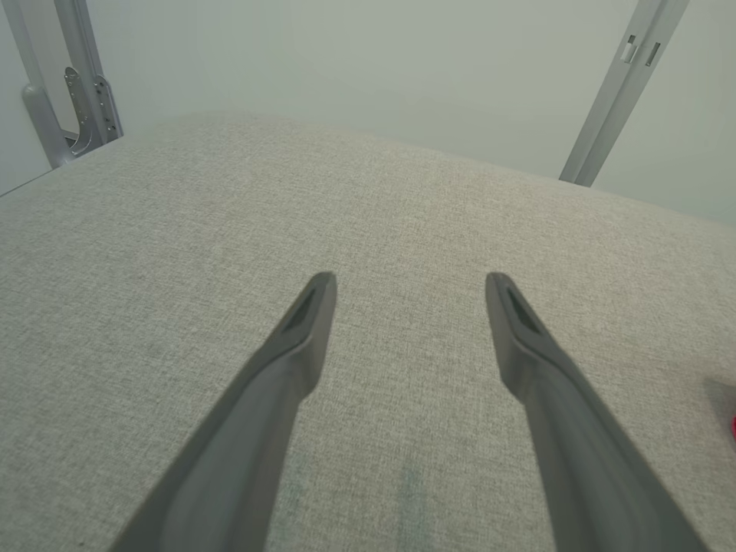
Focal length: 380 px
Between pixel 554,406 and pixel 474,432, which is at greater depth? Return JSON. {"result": "pixel 474,432"}
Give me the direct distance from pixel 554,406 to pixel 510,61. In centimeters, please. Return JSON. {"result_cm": 67.2}
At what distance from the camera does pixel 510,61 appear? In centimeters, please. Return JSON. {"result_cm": 58.0}
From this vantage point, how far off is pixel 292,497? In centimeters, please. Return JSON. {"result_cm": 15.1}
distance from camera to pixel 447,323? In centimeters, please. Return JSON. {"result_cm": 21.1}
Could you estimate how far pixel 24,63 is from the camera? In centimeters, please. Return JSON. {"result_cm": 66.1}
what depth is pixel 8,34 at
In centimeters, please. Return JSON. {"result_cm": 63.8}
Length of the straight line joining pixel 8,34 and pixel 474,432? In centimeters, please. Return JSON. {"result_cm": 95.4}
